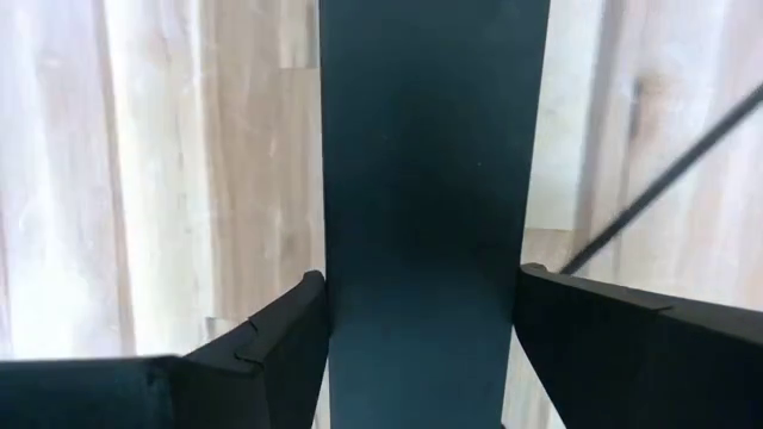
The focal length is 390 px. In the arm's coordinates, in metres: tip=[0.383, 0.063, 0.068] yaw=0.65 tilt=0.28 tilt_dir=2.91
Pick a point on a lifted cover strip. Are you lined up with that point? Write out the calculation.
Lifted cover strip: pixel (432, 179)
Where the gripper would land: (420, 283)
Offset right in the image ≈ 0.003 m
Offset up in the image ≈ 0.029 m
Image right, in the arm's axes = (cos(yaw), sin(yaw)) = (cos(0.65), sin(0.65)) = (0.796, 0.605)
Image up, in the arm's axes = (-sin(yaw), cos(yaw)) = (-0.605, 0.796)
Move = offset right × image right + offset up × image up = 0.003 × (0.796, 0.605) + 0.029 × (-0.605, 0.796) = (-0.015, 0.025) m
Goal = tip + move = (0.383, 0.063) + (-0.015, 0.025) = (0.368, 0.088) m
Length of the move = √((-0.015)² + 0.025²) = 0.029 m
Lined up (within 0.02 m)? 0.029 ≥ 0.02, so no
